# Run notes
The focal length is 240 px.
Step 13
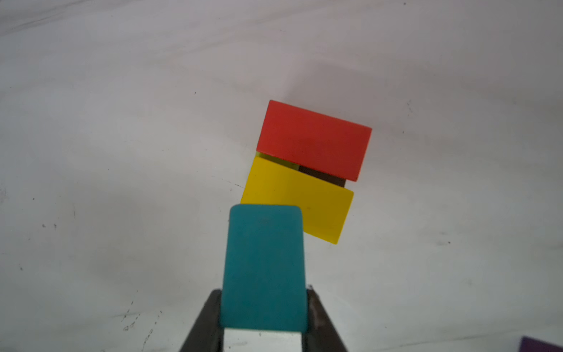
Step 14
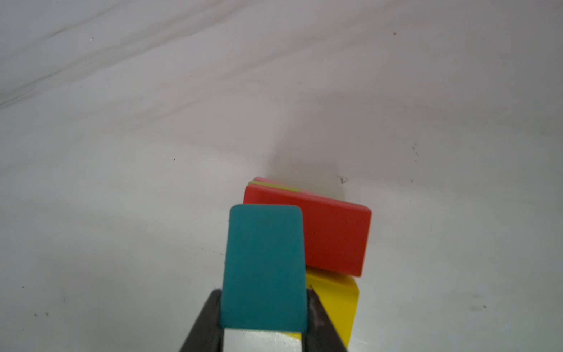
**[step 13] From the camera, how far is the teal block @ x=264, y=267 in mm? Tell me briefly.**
I'd estimate 84 millimetres.

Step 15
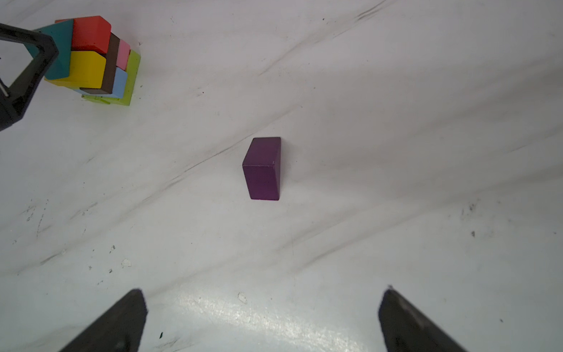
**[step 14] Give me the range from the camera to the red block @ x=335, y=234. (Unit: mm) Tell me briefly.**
Around 116 millimetres.

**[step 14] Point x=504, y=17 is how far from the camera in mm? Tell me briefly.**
Somewhere near 158 millimetres.

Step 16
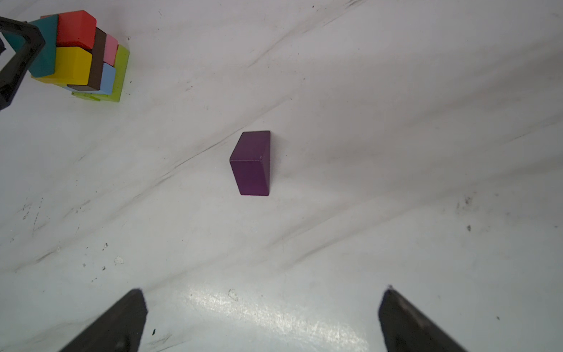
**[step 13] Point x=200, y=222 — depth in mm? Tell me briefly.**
That's 209 millimetres.

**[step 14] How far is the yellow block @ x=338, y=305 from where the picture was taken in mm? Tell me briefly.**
About 118 millimetres.

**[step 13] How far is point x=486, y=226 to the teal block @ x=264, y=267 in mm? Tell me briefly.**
Looks like 191 millimetres.

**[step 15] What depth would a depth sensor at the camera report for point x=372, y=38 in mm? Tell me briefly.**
About 229 millimetres from the camera.

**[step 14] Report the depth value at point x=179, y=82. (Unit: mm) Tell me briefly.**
The depth is 184 millimetres.

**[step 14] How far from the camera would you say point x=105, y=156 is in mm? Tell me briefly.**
The camera is 195 millimetres from point x=105, y=156.

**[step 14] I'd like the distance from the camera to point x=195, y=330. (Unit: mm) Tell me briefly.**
72 millimetres, roughly.

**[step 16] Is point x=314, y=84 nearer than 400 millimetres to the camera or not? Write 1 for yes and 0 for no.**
1

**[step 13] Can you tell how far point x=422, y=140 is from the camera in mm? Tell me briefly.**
Point x=422, y=140 sits about 194 millimetres away.

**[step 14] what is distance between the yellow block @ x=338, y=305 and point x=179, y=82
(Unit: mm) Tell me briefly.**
My estimate is 179 millimetres.

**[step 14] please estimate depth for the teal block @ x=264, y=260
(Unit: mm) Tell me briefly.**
The camera is 85 millimetres from the teal block @ x=264, y=260.

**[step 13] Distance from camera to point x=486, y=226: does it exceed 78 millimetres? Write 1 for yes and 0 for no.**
1

